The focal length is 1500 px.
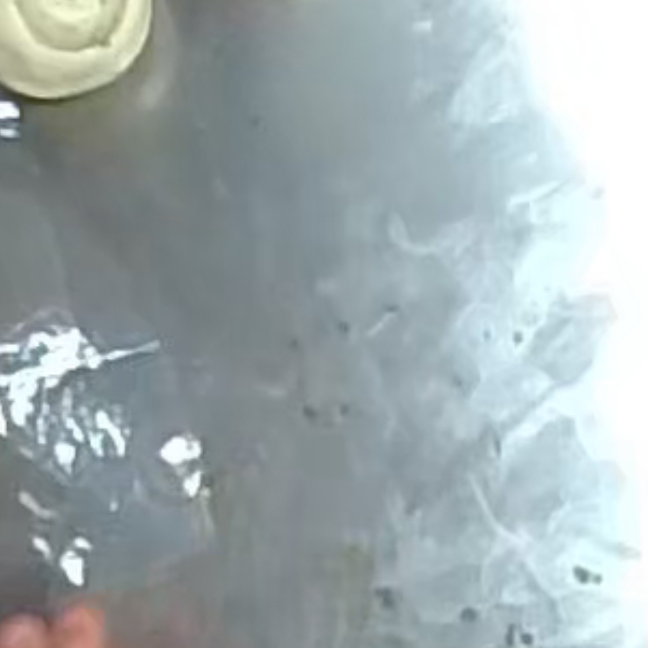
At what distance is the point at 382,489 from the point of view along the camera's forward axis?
0.494 m

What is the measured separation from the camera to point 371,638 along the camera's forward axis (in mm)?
488

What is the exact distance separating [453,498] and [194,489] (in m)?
0.085

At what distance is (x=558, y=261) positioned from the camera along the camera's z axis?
50.4cm

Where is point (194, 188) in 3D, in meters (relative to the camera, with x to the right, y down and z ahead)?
(-0.045, -0.047, 0.520)

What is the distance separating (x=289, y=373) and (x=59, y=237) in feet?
0.295

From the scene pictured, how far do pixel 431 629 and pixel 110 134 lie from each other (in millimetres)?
200

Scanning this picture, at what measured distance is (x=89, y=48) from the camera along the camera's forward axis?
487 millimetres

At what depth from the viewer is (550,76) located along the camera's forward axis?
1.681 feet

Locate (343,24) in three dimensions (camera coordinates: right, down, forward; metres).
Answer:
(0.007, -0.105, 0.525)

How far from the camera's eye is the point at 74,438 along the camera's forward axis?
0.471 meters

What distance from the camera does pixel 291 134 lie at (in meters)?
0.522

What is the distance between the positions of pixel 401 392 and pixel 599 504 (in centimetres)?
7.4

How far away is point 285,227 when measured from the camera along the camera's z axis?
516mm

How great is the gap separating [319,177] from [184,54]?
0.215 ft

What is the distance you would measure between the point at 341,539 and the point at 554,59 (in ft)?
0.585

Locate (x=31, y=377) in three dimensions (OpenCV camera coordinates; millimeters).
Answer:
(-91, 17, 467)

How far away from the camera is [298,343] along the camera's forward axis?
507 mm
